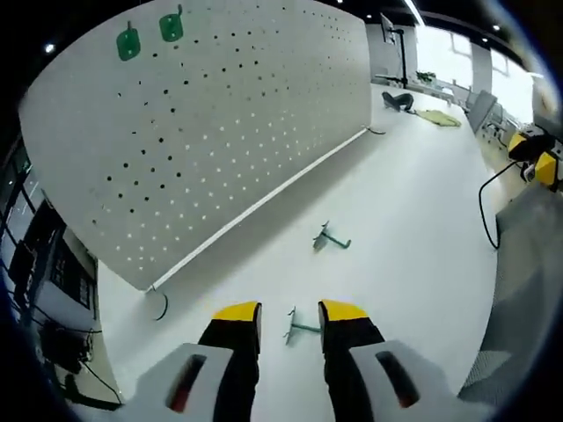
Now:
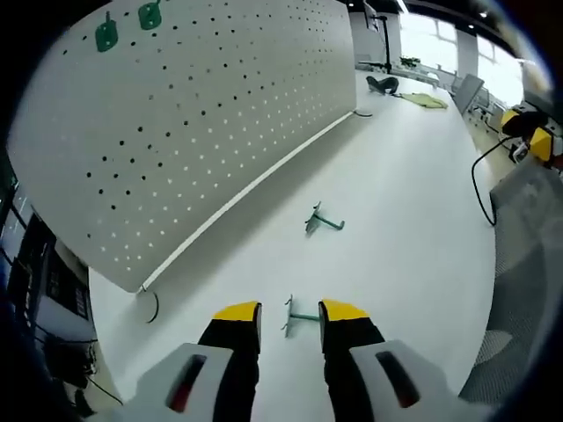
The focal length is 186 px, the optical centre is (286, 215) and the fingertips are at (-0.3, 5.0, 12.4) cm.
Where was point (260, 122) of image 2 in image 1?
[276, 139]
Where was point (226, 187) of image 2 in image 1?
[241, 200]
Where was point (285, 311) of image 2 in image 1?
[288, 321]
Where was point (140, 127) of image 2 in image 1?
[161, 138]
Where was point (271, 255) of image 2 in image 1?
[279, 268]
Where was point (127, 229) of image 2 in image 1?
[143, 231]
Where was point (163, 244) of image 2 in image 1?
[176, 249]
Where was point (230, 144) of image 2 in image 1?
[246, 159]
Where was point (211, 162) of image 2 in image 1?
[228, 175]
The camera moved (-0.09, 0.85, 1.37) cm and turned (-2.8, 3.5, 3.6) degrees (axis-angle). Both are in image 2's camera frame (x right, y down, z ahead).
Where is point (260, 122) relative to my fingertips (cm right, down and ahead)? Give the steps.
In image 1: (276, 139)
Lens distortion: small
Corrected for the turn = (276, 139) rotated by (2.8, -3.5, -3.6) degrees = (259, 129)
Disparity in y = 129 - 122 = 7 px, too small to triangulate
Depth ~ 26.6 cm
Right of the camera ~ -4.0 cm
Down from the camera ~ -14.6 cm
Offset = (right, down, depth) - fingertips = (-4.0, -14.6, 26.6) - (-0.3, 5.0, 12.4) = (-3.7, -19.6, 14.2) cm
Between the fingers? no
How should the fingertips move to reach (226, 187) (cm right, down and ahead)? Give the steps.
In image 1: (241, 200)
Lens distortion: small
Corrected for the turn = (241, 200) rotated by (2.8, -3.5, -3.6) degrees = (227, 194)
Disparity in y = 194 - 187 = 7 px, too small to triangulate
Depth ~ 27.1 cm
Right of the camera ~ -9.1 cm
Down from the camera ~ -4.2 cm
Offset = (right, down, depth) - fingertips = (-9.1, -4.2, 27.1) - (-0.3, 5.0, 12.4) = (-8.8, -9.2, 14.7) cm
Between the fingers? no
